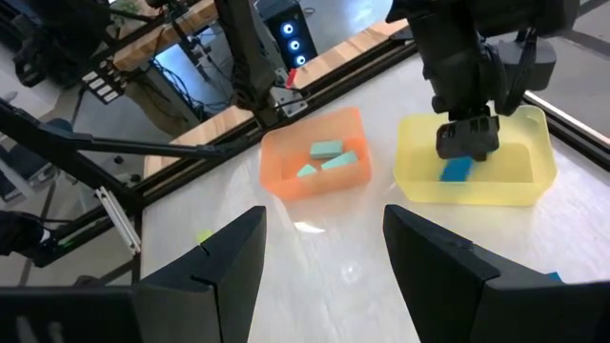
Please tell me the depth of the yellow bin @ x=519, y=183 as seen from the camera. About 36.7 cm
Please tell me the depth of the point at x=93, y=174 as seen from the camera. About 61.0 cm
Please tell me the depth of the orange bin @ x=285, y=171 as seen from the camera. About 59.9 cm
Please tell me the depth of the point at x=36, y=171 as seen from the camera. About 196.1 cm
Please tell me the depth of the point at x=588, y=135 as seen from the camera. About 41.5 cm
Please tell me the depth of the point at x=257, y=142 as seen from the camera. About 69.1 cm
